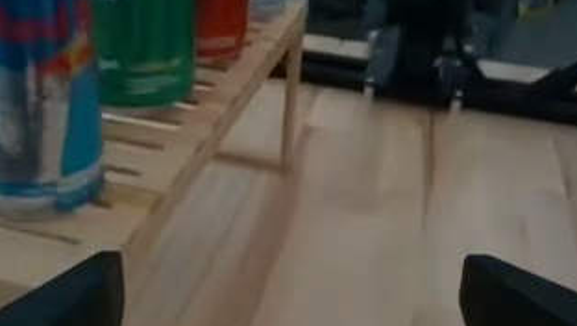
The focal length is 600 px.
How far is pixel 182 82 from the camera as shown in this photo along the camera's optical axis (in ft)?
1.026

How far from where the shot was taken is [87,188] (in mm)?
238

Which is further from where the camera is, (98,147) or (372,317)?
(372,317)

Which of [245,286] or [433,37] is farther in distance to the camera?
[433,37]

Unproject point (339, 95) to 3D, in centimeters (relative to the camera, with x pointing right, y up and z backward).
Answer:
(6.4, 8.6, -77.5)

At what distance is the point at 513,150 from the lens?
26.85 inches

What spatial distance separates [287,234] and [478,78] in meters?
0.401

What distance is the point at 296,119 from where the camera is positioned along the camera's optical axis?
70.2 cm

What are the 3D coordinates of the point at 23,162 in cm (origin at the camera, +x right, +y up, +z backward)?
(-9.8, 0.0, -21.6)

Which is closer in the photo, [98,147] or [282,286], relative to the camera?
[98,147]

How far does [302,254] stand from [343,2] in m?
3.494

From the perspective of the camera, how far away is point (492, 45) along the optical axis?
323.0 cm

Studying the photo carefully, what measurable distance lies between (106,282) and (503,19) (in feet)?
11.422

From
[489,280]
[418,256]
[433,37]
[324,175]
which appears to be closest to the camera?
[489,280]

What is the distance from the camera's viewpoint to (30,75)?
0.656 ft

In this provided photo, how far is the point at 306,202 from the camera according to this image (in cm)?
55.9

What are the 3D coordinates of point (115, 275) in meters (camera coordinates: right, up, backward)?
(-0.028, -0.018, -0.095)

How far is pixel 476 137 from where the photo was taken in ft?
2.303

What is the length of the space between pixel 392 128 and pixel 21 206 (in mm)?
531

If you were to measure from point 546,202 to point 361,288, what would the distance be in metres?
0.241

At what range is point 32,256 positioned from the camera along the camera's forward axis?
0.702 ft

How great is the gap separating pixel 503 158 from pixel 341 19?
3.196 m

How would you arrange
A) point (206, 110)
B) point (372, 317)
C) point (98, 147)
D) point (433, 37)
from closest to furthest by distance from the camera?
1. point (98, 147)
2. point (206, 110)
3. point (372, 317)
4. point (433, 37)
